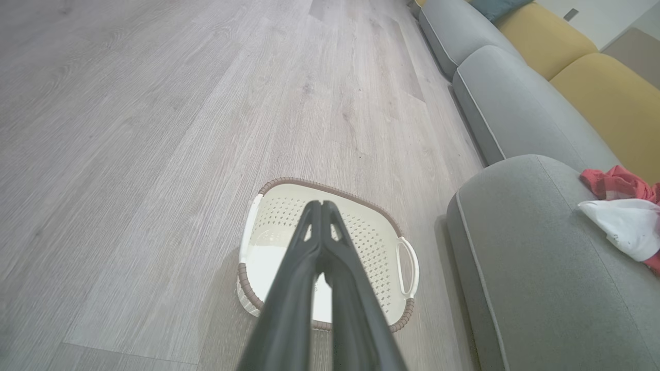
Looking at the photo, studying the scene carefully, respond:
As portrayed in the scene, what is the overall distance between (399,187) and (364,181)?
145 millimetres

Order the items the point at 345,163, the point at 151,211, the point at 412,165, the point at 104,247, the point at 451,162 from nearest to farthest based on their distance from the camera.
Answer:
the point at 104,247, the point at 151,211, the point at 345,163, the point at 412,165, the point at 451,162

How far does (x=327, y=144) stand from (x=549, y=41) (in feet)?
7.021

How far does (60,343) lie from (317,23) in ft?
5.090

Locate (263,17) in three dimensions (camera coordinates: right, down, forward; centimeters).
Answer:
(-29.4, -74.0, 114.6)

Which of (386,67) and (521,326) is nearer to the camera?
(521,326)

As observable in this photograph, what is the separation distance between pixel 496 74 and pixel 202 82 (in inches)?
58.78

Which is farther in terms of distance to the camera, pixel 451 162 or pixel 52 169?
pixel 451 162

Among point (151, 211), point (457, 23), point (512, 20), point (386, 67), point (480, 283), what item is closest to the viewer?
point (151, 211)

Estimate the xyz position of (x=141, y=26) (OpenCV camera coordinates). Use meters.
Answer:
(-0.580, -0.470, 0.756)

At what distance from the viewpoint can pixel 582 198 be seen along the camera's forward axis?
51.3 centimetres

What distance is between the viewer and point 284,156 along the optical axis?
706 millimetres

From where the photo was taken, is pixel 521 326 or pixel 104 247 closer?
pixel 104 247

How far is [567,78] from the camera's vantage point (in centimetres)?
160.3

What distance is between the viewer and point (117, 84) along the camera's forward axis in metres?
0.604

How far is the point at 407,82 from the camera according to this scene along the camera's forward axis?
1.457 metres

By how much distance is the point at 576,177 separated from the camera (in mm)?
566

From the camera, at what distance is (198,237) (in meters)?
0.486

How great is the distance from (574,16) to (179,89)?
10.563ft

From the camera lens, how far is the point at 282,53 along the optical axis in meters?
1.028

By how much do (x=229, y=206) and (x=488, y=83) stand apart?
1533 millimetres

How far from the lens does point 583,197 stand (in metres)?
0.515

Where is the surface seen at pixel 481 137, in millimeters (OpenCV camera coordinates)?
(815, -207, 1312)
